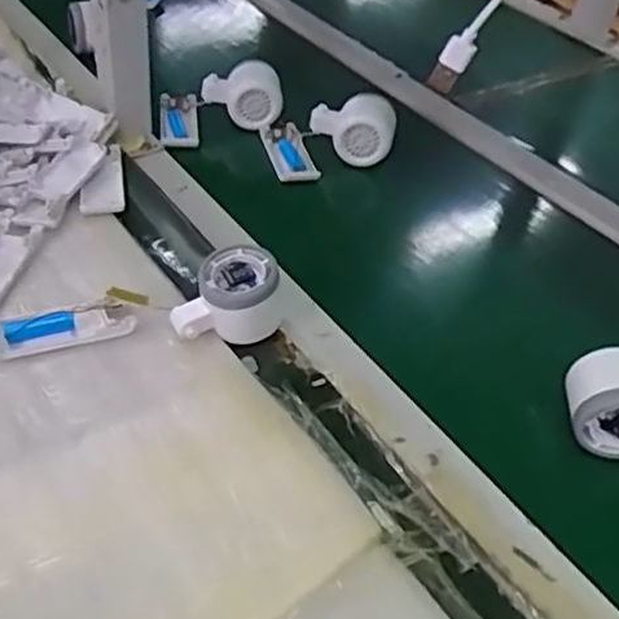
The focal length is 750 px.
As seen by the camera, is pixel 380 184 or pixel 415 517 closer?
pixel 415 517

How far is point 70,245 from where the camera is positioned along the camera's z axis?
0.612 metres

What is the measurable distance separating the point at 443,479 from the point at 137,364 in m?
0.221

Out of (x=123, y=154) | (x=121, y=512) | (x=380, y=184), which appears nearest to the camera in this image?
(x=121, y=512)

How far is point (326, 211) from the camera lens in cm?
81.3

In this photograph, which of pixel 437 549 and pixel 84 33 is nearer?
pixel 437 549

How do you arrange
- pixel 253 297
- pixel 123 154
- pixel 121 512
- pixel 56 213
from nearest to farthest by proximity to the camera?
pixel 121 512 → pixel 253 297 → pixel 56 213 → pixel 123 154

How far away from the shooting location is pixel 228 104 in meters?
0.788

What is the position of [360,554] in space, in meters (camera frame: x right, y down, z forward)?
(0.029, 0.142, 0.431)

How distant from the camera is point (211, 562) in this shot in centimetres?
41.7

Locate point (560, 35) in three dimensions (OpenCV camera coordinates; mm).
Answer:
(354, -389, 1127)

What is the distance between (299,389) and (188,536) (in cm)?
14.5

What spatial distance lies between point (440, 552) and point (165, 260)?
0.317m

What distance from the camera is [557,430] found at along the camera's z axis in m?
0.556

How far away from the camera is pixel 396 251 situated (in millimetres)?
839

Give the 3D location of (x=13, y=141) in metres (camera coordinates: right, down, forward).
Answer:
(-0.277, -0.157, 0.683)

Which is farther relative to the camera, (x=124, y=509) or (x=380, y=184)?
(x=380, y=184)

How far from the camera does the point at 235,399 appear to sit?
505 mm

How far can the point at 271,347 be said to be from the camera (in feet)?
1.814

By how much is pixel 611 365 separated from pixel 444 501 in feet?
0.480

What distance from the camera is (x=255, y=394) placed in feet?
1.683

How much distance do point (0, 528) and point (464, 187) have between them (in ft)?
1.873

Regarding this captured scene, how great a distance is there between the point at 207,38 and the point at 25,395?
80.6 cm
